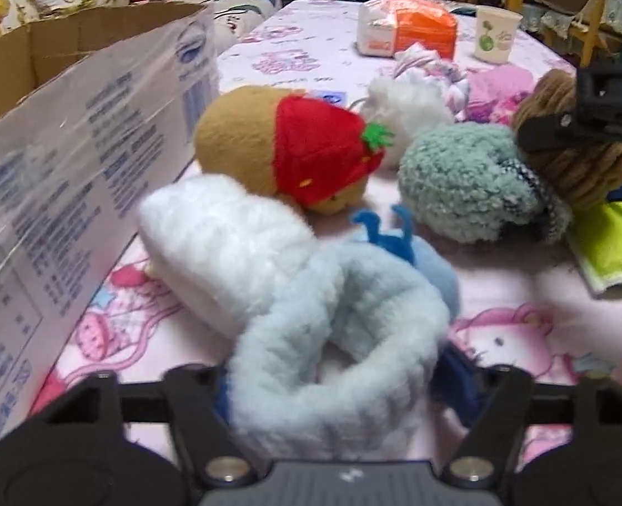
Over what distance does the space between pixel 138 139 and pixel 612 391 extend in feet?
0.709

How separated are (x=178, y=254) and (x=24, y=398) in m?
0.086

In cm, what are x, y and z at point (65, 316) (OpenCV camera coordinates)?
(-10.4, 2.7, 15.2)

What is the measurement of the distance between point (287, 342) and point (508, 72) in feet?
1.078

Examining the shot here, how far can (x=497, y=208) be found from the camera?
6.75 inches

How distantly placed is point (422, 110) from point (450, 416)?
17.5 cm

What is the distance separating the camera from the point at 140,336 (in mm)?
160

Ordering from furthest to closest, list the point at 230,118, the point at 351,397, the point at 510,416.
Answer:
the point at 230,118 → the point at 351,397 → the point at 510,416

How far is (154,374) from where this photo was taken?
14.7 centimetres

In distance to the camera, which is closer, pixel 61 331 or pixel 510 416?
pixel 510 416

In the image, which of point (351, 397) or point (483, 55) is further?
point (483, 55)

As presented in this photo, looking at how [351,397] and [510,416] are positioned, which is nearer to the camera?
[510,416]

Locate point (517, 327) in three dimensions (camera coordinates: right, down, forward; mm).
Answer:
(88, 32, 161)

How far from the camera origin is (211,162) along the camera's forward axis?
0.190m

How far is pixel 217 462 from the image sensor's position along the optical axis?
0.212 feet

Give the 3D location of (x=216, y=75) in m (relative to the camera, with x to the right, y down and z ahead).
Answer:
(-0.069, -0.125, 0.273)

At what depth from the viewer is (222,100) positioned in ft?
0.647

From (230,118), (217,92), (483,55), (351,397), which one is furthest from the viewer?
(483,55)

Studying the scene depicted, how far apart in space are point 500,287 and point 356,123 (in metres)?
0.105

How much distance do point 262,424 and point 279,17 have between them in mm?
736

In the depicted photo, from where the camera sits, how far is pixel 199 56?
238 mm

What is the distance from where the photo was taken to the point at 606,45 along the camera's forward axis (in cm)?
135.3

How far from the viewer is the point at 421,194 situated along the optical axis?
0.623 feet
